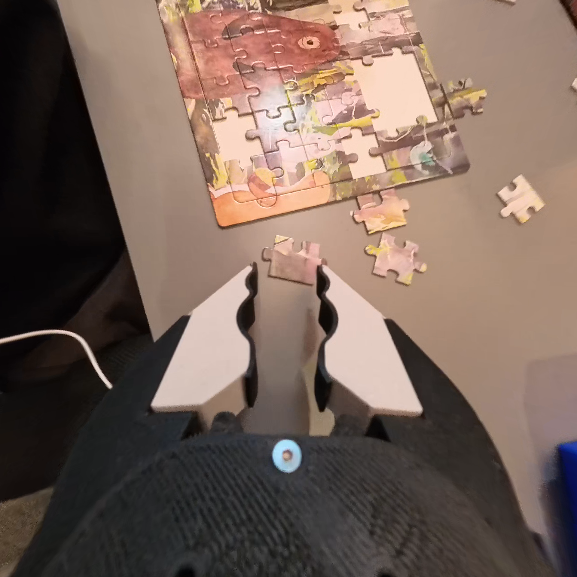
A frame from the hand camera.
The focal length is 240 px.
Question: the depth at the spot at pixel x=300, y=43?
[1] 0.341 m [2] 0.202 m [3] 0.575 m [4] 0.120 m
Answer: 2

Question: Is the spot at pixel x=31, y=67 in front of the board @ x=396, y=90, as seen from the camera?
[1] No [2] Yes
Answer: 2

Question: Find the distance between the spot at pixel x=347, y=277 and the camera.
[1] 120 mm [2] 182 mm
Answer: 2

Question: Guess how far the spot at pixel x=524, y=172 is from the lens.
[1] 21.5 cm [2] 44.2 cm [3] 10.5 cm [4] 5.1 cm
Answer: 1

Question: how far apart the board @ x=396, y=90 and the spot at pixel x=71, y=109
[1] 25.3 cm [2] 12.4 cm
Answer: 1

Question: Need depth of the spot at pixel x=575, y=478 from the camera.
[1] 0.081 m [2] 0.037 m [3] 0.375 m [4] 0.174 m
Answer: 4

